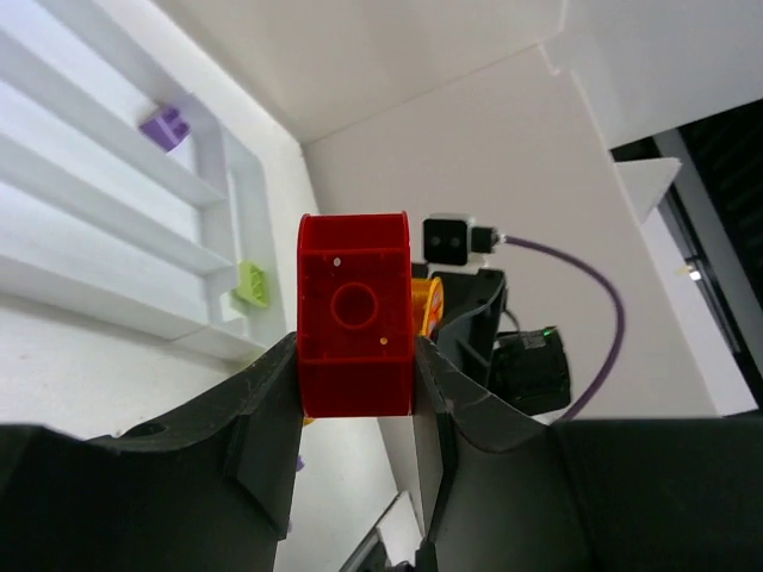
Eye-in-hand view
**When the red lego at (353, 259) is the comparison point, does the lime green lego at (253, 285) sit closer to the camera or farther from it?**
farther

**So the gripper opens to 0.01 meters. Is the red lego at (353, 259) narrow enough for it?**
no

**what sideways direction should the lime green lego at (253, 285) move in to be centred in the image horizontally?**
right

